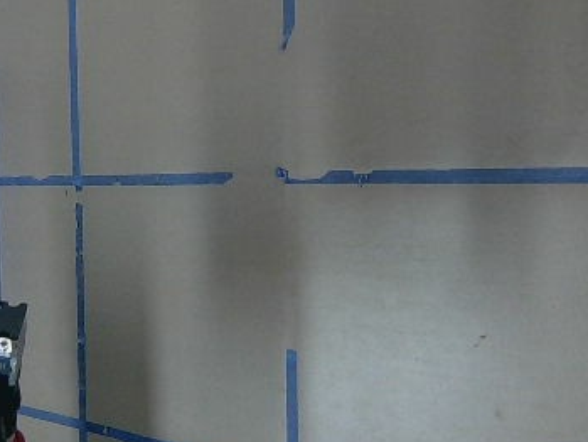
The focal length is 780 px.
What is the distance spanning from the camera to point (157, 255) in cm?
69.4

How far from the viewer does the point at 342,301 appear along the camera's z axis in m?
0.60

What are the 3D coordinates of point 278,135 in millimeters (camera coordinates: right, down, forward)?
(-12, -68, 620)

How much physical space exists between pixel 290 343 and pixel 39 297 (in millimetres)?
297

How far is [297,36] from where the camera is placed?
60.5 centimetres

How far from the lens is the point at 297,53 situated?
606 mm

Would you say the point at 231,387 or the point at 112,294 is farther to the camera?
the point at 112,294

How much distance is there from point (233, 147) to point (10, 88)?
28.9 cm

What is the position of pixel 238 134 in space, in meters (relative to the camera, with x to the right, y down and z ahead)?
(-0.046, -0.071, 0.640)

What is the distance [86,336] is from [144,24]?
0.987 feet

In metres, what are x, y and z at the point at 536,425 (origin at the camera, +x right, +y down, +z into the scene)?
(0.159, 0.134, 0.533)

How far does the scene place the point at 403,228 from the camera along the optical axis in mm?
571

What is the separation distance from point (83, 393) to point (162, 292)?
0.15 m

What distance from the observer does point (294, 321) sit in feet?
2.05

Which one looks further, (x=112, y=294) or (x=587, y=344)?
(x=112, y=294)

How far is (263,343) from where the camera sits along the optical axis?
2.106ft

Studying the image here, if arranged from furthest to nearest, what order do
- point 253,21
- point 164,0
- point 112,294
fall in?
1. point 112,294
2. point 164,0
3. point 253,21

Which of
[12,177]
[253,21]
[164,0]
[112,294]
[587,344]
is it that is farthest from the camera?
[12,177]

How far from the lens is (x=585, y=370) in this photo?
1.687 feet

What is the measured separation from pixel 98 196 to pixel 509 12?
40.3 cm

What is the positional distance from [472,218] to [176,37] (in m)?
0.30

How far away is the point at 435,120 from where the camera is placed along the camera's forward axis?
1.813 feet

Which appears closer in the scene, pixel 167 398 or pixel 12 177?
pixel 167 398
